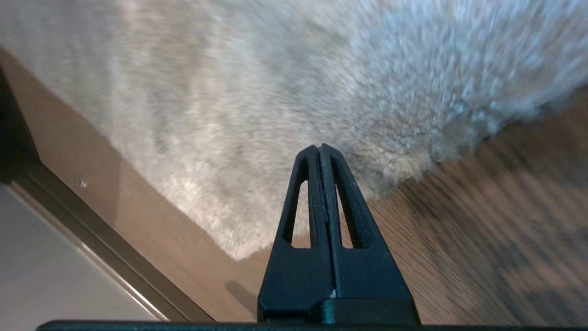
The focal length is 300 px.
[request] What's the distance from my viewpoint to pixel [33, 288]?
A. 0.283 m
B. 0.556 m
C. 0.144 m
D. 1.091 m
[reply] B
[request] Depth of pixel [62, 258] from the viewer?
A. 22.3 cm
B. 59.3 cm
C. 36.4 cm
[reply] B
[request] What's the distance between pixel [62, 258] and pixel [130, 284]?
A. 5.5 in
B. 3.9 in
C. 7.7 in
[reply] A
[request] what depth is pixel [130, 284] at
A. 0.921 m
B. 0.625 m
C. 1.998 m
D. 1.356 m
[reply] B
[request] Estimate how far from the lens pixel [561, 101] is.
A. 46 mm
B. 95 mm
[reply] B
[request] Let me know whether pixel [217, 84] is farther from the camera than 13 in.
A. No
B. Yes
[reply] A
